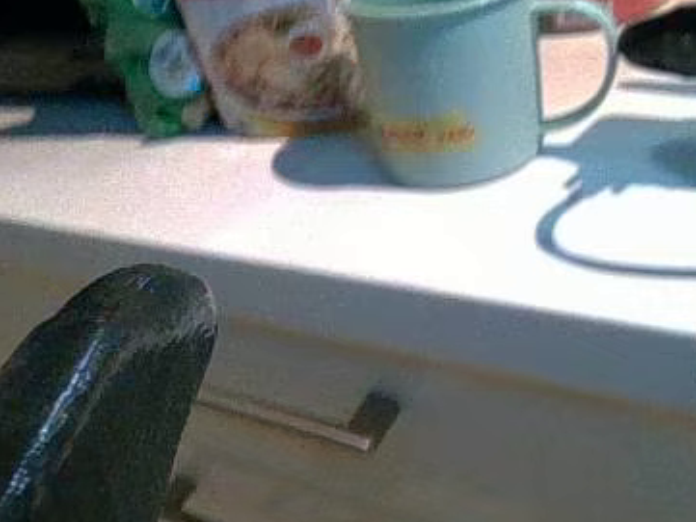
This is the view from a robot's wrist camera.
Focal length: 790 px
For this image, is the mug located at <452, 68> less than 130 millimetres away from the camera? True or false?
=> false
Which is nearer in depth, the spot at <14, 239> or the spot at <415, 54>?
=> the spot at <415, 54>
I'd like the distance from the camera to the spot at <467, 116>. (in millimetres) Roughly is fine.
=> 317 millimetres
